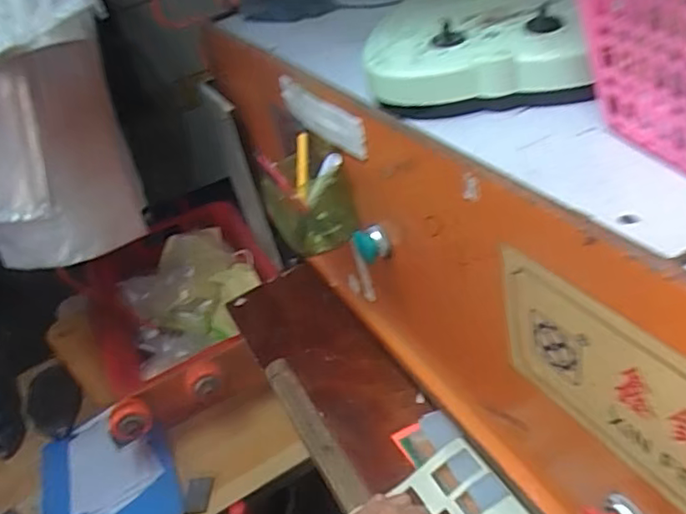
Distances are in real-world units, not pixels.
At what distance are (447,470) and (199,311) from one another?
2.450 ft

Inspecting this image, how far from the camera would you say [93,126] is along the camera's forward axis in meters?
0.850

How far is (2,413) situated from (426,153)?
3.339 ft

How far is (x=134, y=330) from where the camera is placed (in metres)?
1.228

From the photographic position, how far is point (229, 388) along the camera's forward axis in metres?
1.112

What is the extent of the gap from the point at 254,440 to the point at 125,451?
0.759ft

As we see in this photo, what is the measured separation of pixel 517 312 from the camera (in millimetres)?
423

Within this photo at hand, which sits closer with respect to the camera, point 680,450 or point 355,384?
point 680,450

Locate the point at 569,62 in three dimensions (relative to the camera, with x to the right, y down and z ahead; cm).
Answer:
(16.6, -14.3, 43.5)

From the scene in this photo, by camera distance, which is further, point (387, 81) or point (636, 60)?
point (387, 81)

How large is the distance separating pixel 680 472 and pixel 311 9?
0.710 metres

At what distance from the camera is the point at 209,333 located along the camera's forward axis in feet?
4.042

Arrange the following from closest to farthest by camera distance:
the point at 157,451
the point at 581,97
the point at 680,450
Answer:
1. the point at 680,450
2. the point at 581,97
3. the point at 157,451

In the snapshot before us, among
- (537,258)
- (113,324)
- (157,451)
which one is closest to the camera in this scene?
(537,258)

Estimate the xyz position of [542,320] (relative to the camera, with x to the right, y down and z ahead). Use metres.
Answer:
(0.135, 0.043, 0.399)

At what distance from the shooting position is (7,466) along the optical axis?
1.109m

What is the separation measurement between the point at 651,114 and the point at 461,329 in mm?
338

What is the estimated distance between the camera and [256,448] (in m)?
1.034

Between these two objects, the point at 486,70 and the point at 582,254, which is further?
the point at 486,70

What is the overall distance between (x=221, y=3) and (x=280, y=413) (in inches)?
27.97

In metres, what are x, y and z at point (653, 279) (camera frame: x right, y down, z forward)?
(0.152, 0.011, 0.290)

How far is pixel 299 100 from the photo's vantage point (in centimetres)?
65.0

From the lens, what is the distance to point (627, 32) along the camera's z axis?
13.48 inches
